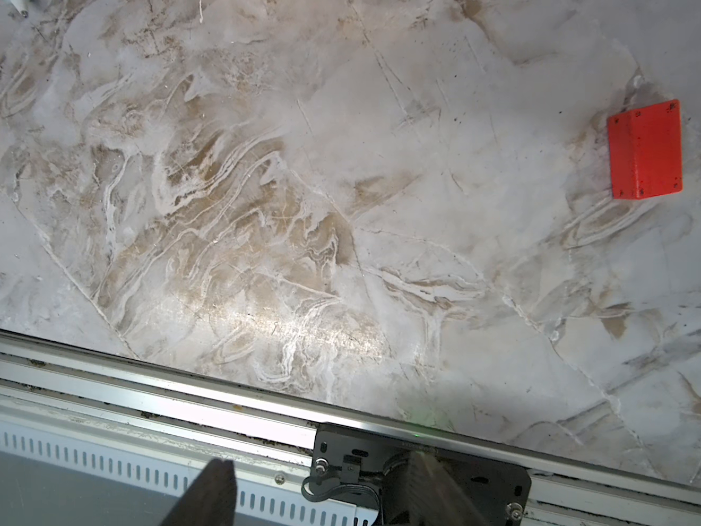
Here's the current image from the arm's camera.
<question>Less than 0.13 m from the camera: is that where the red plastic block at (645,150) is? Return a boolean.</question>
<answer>False</answer>
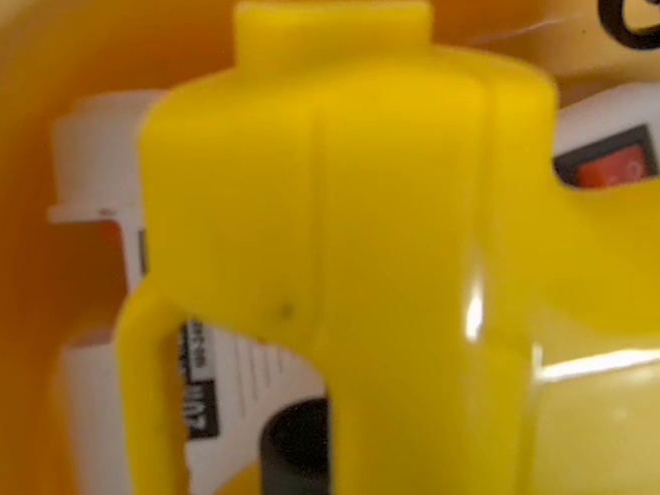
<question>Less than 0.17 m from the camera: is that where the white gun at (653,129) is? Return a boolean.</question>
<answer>True</answer>
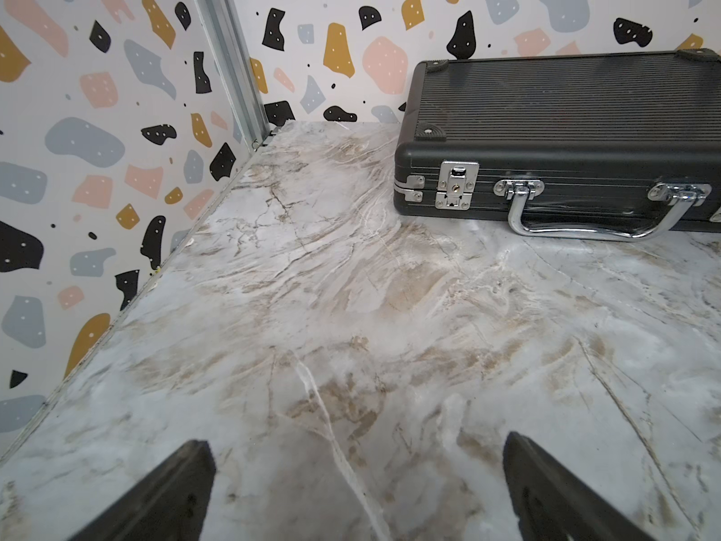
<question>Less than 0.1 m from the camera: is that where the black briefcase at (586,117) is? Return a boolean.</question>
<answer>False</answer>
